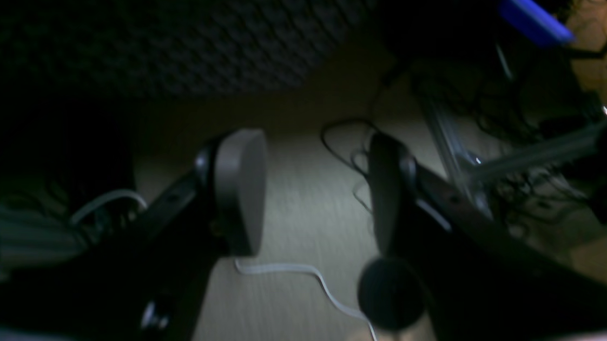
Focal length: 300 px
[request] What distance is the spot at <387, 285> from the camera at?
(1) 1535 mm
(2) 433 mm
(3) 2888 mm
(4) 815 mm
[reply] 4
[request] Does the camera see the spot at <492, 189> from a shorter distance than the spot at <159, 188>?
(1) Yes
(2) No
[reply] 2
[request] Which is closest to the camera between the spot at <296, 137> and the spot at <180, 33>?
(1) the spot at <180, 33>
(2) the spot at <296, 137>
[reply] 1
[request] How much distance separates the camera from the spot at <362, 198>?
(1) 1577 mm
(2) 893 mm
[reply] 2
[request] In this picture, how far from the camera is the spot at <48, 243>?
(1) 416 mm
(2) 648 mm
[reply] 1
